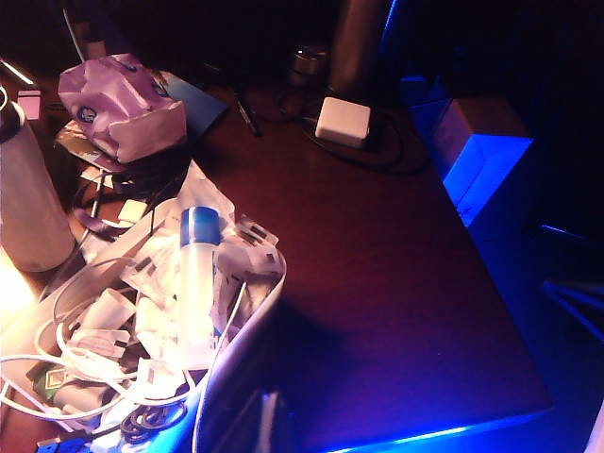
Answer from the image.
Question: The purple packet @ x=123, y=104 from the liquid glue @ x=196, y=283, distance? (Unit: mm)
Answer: My estimate is 256 millimeters.

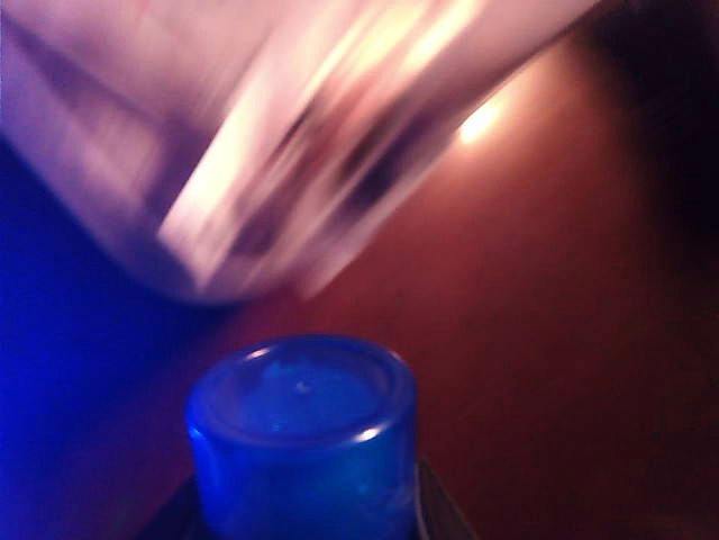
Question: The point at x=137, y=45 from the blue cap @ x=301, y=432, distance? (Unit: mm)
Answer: My estimate is 106 millimeters.

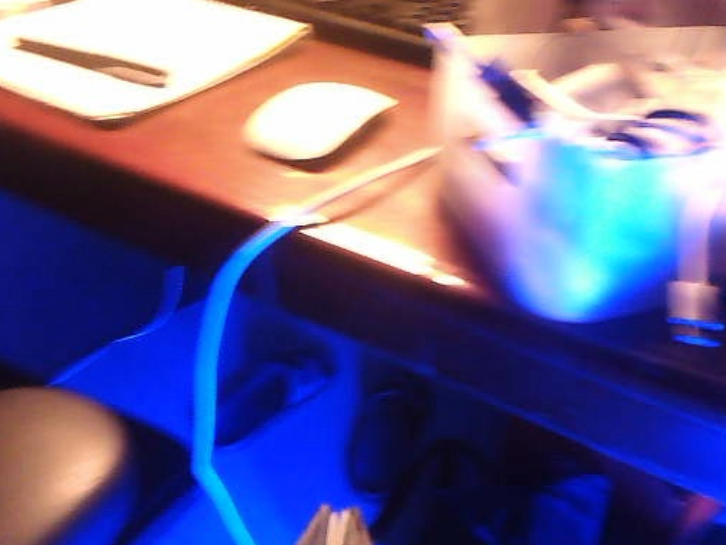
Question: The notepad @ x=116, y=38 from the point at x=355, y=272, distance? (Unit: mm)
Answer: My estimate is 324 millimeters.

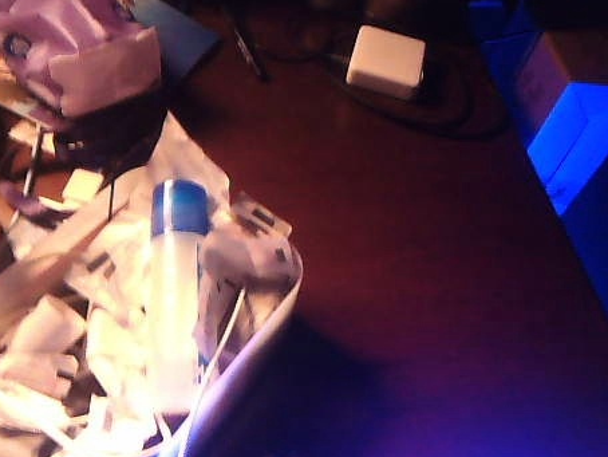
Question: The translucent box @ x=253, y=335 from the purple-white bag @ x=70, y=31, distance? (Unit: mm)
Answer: My estimate is 304 millimeters.

